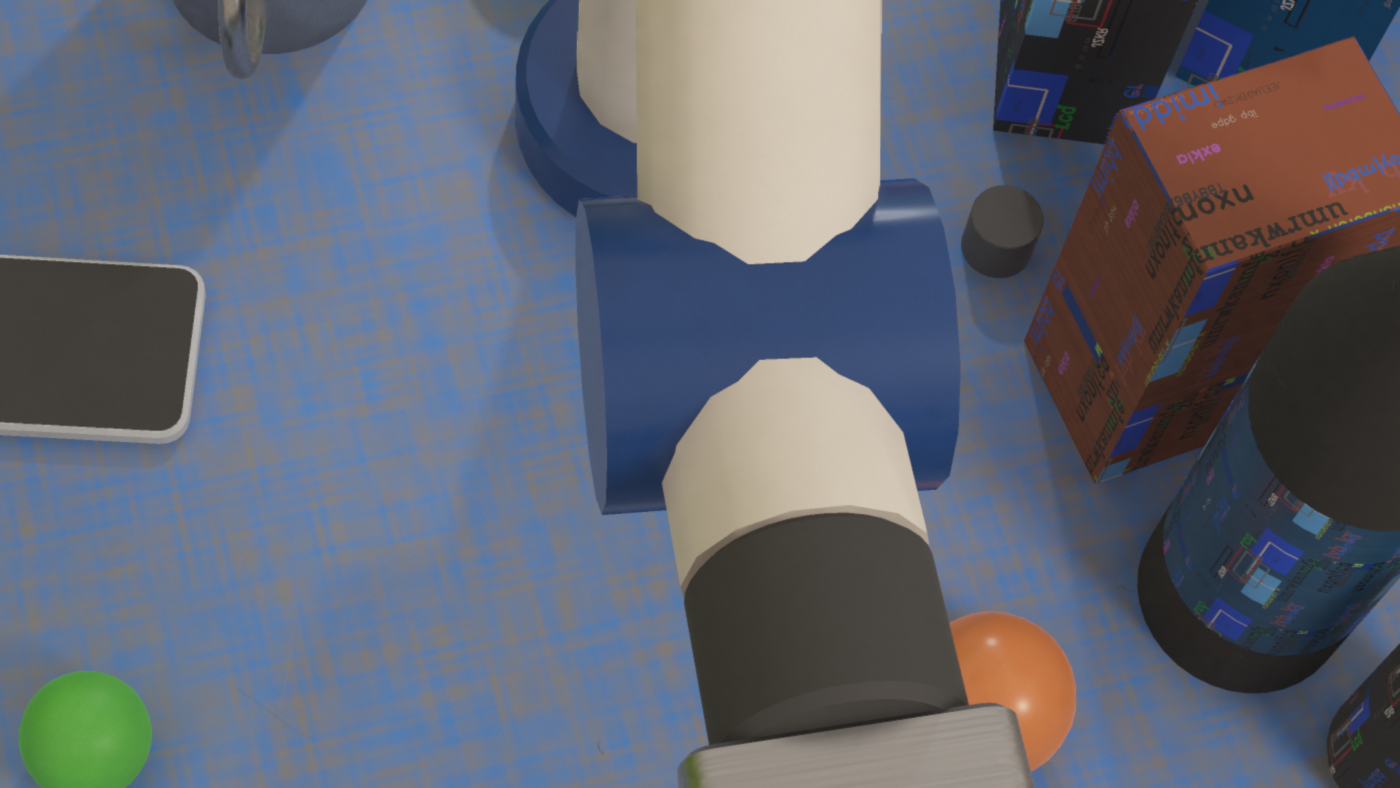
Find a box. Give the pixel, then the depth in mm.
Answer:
[1209,246], 789 mm

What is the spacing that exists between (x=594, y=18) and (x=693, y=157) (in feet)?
0.88

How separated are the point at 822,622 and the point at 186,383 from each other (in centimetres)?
39.1

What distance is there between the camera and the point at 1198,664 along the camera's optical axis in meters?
0.89

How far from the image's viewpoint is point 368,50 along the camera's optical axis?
3.250 feet

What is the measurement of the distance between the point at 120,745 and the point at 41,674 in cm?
6.2

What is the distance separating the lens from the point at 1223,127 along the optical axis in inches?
31.82

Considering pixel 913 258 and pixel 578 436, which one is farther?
pixel 578 436

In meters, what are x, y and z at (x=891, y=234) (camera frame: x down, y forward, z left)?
(-0.040, 0.645, -0.048)

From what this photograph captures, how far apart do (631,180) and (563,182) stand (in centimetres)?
2.8

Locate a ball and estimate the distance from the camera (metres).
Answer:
(85,732), 0.822 metres

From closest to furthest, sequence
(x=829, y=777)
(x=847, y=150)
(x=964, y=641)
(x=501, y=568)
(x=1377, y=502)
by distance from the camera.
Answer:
(x=829, y=777)
(x=847, y=150)
(x=1377, y=502)
(x=964, y=641)
(x=501, y=568)

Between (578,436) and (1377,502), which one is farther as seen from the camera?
(578,436)

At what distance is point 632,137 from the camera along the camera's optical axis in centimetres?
93.8

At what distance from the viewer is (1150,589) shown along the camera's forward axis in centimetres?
89.9

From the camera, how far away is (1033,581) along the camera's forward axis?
36.01 inches

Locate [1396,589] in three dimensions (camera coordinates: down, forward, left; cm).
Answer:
(7.1, 92.4, -25.2)

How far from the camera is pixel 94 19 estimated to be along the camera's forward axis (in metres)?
0.99

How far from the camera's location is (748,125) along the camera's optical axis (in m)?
0.63
